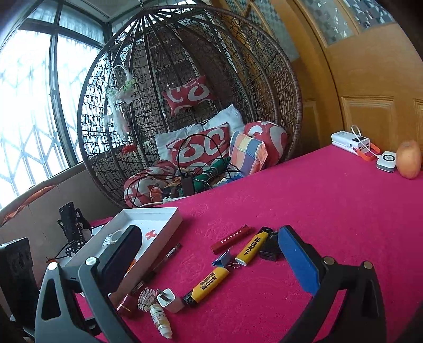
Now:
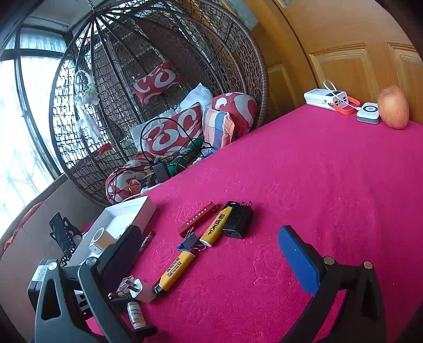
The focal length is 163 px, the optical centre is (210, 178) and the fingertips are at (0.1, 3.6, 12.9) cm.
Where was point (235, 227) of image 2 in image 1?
[271, 250]
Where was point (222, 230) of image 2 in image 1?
[259, 252]
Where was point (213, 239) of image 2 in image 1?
[249, 259]
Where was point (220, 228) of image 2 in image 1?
[256, 250]
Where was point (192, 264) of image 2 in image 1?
[226, 279]
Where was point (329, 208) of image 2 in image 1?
[349, 242]
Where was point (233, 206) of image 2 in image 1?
[268, 232]
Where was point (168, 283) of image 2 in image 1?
[201, 295]
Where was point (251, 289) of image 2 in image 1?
[283, 304]
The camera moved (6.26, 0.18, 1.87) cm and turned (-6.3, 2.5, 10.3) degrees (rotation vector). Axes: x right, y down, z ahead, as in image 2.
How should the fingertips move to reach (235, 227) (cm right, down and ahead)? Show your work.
In image 1: (271, 250)
Lens distortion: too large to triangulate
Depth: about 19.6 cm
Right of the camera: about 3.2 cm
Down from the camera: about 6.1 cm
Offset = (right, down, depth) - fingertips = (3.2, 6.1, 19.6) - (0.1, 3.6, 12.9) = (3.1, 2.5, 6.7) cm
Between the fingers? no
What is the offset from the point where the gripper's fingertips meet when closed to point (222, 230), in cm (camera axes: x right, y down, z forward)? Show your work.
In image 1: (259, 252)
Lens distortion: too large to triangulate
Depth: about 20.6 cm
Right of the camera: about 1.7 cm
Down from the camera: about 6.9 cm
Offset = (right, down, depth) - fingertips = (1.7, 6.9, 20.6) - (0.1, 3.6, 12.9) = (1.6, 3.3, 7.7) cm
Between the fingers? no
